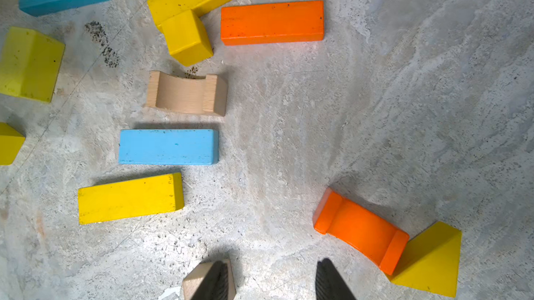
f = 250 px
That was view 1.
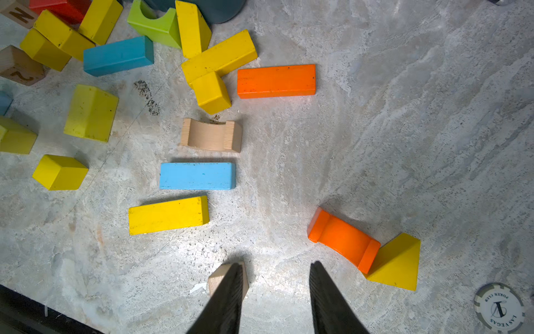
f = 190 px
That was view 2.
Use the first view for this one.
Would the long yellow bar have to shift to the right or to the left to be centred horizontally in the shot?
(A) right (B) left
A
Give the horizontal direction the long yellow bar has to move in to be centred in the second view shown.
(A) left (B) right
B
